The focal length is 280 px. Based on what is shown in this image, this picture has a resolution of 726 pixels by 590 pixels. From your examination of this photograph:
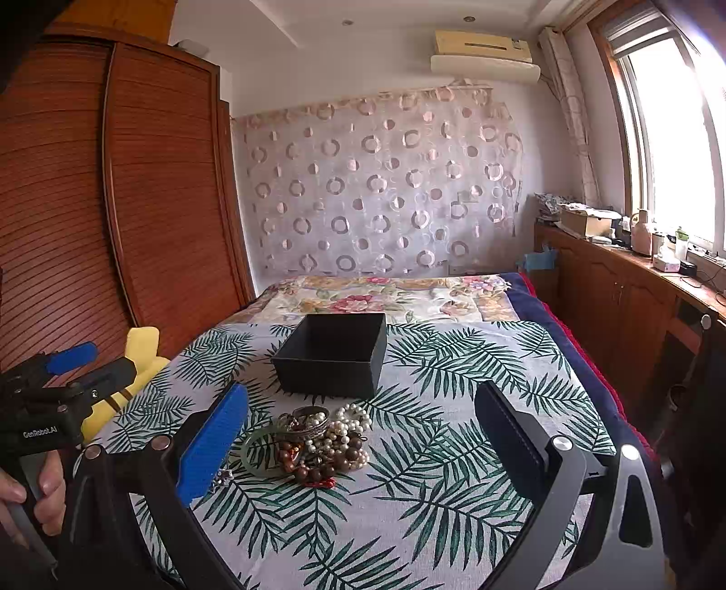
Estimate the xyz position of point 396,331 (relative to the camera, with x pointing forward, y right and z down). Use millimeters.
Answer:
(477, 60, 43)

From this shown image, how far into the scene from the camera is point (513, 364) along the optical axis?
0.348 m

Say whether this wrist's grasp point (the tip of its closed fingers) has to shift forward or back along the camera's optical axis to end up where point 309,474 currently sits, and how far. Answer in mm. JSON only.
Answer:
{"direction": "forward", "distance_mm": 97}

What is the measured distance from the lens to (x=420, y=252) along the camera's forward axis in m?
2.177

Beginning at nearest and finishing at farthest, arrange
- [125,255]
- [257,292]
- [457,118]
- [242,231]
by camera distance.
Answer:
[125,255] → [457,118] → [242,231] → [257,292]

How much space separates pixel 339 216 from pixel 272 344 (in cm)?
185.5

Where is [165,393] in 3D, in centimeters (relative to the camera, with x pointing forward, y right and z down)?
(36.2, -32.2, 14.3)

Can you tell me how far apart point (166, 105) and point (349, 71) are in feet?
5.162

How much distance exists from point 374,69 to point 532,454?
250.0 cm

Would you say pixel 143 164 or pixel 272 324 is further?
pixel 143 164

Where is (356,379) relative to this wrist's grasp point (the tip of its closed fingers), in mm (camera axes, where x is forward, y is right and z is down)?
(192, -6, 49)

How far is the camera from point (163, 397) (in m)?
0.352

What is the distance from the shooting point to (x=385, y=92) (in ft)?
5.588

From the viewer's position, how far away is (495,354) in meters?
0.378

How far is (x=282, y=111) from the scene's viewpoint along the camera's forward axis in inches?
73.23

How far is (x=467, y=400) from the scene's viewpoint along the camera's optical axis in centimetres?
30.6

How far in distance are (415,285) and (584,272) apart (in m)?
1.059

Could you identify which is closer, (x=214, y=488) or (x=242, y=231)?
(x=214, y=488)

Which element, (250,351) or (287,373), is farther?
(250,351)

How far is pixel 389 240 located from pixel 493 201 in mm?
898

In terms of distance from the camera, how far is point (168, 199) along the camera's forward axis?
903 mm

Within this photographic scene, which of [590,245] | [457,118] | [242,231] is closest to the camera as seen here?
[590,245]

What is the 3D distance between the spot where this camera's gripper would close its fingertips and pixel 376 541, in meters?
0.158

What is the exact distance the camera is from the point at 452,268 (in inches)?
85.74

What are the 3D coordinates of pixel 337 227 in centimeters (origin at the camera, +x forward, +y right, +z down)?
(219.7, -19.1, -63.8)

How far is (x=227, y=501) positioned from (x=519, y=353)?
0.421 meters

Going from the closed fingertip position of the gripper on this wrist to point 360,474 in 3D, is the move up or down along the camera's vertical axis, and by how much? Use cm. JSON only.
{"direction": "down", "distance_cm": 12.5}
